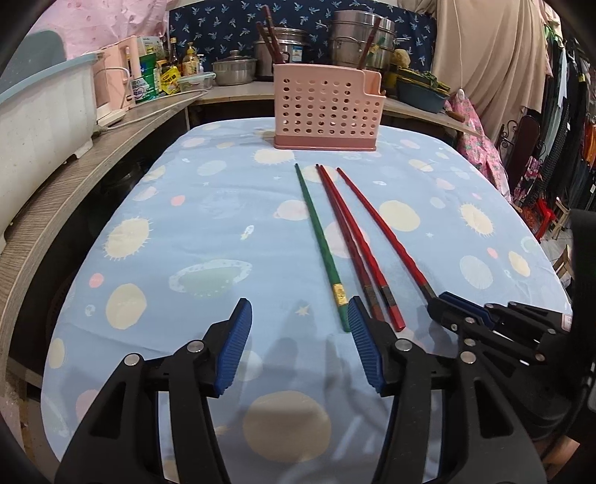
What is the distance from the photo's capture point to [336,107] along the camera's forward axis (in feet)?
1.04

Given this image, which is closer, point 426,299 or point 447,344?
point 447,344

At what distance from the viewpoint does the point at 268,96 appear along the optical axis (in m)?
0.57

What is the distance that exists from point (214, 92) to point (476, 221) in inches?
32.43

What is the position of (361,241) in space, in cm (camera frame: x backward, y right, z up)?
(-21.4, 6.0, 0.0)

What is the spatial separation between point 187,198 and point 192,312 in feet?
0.51

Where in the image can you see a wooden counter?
[74,178]

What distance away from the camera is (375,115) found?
0.33 metres

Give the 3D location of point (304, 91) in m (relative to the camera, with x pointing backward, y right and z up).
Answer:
(-0.294, 0.008, 0.228)

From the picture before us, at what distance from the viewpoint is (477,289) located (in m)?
0.18

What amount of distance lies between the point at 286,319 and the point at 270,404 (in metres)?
0.06

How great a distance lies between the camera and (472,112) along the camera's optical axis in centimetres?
77.0

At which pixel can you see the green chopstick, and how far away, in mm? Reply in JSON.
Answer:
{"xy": [320, 242], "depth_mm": 214}

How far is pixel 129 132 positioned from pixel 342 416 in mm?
485

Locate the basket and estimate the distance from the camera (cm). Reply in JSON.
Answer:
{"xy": [324, 108], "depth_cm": 31.8}

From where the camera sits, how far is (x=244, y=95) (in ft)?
1.86

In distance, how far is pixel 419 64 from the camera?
81.0 cm

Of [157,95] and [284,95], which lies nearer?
[284,95]

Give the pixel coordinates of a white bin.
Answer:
(41, 111)

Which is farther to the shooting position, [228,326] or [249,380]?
[249,380]

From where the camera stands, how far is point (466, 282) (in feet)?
0.61
